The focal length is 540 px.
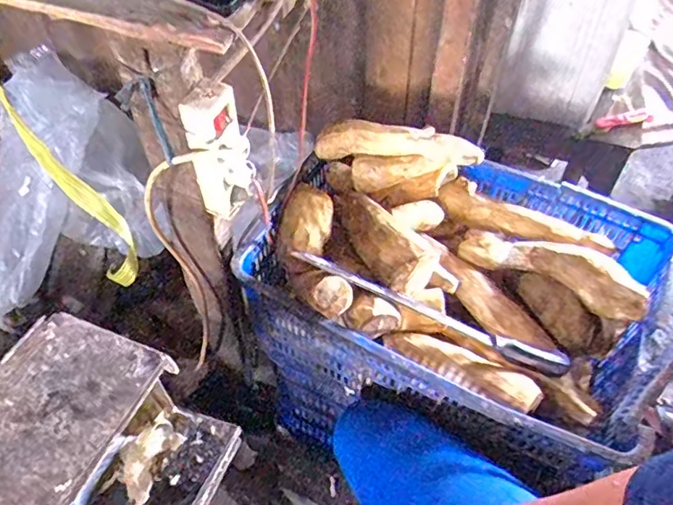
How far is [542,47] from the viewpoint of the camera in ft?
3.460

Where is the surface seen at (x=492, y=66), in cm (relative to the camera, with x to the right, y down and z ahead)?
(26.6, -31.9, 93.5)

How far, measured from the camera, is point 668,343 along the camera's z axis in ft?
4.506

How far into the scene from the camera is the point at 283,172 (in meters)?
1.322

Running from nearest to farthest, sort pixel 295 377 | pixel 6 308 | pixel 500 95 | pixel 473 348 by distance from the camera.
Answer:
pixel 473 348 < pixel 295 377 < pixel 500 95 < pixel 6 308

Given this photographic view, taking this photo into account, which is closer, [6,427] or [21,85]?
[6,427]

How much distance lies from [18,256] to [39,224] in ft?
0.359

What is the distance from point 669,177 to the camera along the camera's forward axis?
178.0 centimetres

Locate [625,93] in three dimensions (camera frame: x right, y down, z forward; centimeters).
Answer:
(64.0, -35.2, 122.4)

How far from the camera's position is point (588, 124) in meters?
1.237

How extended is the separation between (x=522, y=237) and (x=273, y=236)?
40.9 cm

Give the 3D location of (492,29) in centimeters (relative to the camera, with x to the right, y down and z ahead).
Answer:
(24.6, -35.3, 86.3)

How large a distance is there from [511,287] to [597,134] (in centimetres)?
57.8

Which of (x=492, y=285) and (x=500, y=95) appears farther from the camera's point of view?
(x=500, y=95)

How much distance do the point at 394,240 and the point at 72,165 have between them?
0.885 metres

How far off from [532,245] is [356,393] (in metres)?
0.372

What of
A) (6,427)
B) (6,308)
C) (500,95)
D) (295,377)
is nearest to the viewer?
(6,427)

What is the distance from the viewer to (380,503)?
28.10 inches

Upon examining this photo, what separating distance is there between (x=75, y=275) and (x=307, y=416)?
0.768 metres

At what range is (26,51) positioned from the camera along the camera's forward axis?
4.532ft

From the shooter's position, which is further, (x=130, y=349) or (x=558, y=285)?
(x=558, y=285)

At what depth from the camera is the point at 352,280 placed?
748 millimetres

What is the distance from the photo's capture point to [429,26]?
849 mm
